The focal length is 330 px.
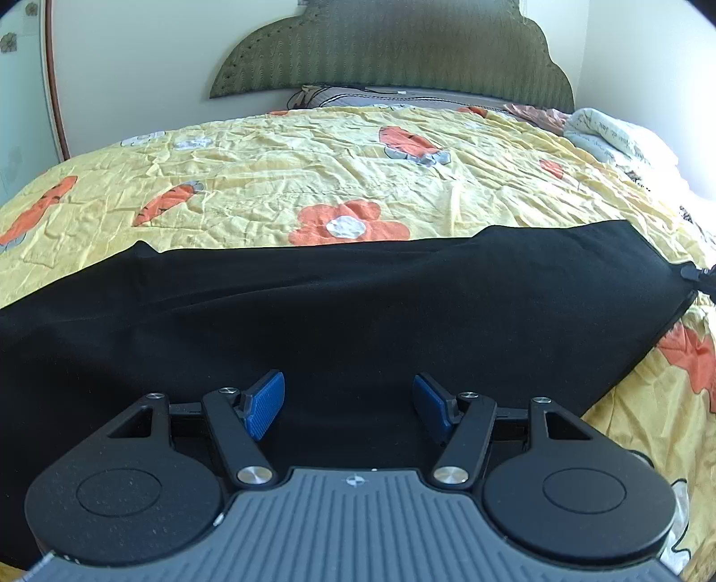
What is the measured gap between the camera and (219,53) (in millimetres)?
1013

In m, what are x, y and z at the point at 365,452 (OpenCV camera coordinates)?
(0.005, 0.064, 0.132)

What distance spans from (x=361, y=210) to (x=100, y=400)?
262 mm

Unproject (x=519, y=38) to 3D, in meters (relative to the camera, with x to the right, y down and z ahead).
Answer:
(0.911, -1.446, 1.228)

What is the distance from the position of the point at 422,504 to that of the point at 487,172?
0.455 metres

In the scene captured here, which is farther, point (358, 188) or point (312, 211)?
point (358, 188)

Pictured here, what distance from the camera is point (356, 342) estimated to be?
0.561ft

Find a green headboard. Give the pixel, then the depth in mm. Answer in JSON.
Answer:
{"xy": [394, 49], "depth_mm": 1190}

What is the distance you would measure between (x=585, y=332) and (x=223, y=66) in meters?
1.479

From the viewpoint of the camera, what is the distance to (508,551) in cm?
3.9

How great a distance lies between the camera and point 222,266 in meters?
0.222

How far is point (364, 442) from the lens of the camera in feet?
0.447

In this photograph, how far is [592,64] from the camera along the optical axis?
4.444 feet

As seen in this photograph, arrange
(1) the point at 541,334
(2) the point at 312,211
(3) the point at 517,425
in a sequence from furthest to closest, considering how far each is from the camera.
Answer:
(2) the point at 312,211 > (1) the point at 541,334 > (3) the point at 517,425

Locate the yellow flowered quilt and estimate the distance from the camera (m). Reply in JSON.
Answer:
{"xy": [313, 170], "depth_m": 0.376}

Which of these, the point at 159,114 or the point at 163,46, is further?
the point at 159,114

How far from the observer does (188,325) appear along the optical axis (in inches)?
7.01

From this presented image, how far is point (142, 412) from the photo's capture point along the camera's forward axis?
8.0 cm

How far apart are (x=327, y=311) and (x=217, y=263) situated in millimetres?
97
